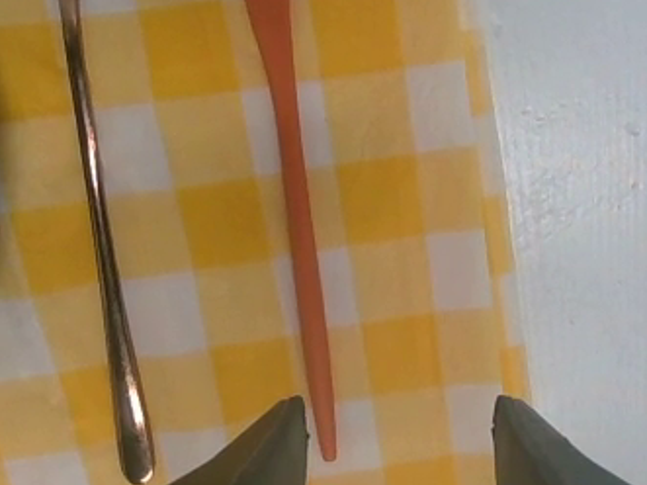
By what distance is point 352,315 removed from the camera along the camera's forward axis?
24.7 centimetres

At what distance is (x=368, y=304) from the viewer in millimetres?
246

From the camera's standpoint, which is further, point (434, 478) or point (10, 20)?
point (434, 478)

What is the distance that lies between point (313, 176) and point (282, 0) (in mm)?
51

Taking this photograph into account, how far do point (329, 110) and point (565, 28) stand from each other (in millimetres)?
78

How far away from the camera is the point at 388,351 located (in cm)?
24.9

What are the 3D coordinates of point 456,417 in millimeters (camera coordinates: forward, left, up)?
(253, -45, -60)

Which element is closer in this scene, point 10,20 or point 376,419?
point 10,20

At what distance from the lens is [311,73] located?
0.235 metres

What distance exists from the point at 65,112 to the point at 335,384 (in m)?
0.116

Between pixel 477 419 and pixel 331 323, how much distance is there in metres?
0.061

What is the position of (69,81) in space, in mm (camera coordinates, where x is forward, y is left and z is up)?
(234, 72, 46)

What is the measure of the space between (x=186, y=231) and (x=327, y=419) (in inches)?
2.97

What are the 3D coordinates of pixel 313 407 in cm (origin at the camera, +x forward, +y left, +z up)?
(25.0, 0.3, -5.5)

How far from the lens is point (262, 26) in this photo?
23.2cm

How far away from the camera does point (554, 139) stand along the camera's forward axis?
24.3 centimetres

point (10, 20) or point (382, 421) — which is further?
point (382, 421)

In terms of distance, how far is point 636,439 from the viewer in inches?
10.21

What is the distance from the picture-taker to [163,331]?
0.807ft

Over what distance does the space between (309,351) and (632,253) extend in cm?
11.3

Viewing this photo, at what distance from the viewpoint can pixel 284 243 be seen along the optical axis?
242 millimetres
